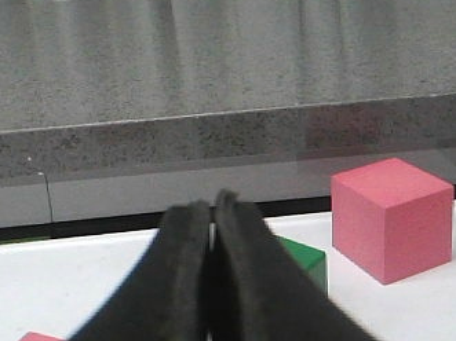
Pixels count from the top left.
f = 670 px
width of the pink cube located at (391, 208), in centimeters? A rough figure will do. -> 8
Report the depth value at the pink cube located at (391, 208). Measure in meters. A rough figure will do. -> 0.45
